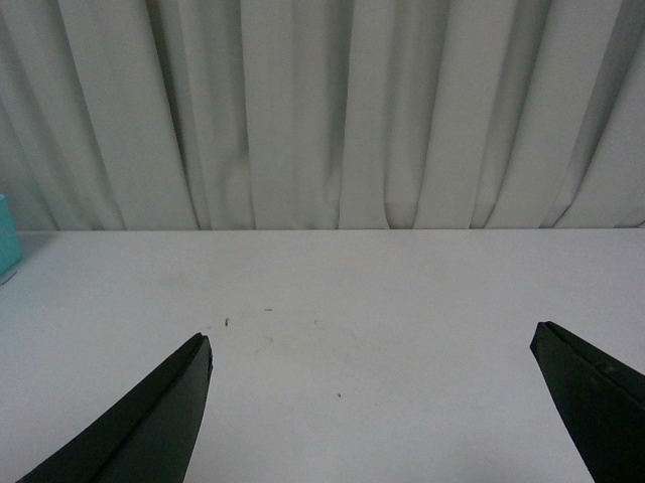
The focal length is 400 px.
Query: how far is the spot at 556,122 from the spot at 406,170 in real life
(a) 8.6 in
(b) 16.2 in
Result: a
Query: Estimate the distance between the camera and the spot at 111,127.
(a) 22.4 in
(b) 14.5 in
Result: a
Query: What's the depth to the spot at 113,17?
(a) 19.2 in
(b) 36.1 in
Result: a
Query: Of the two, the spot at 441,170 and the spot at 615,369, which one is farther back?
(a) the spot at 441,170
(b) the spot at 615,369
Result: a
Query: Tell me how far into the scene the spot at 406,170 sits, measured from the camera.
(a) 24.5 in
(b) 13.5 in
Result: a
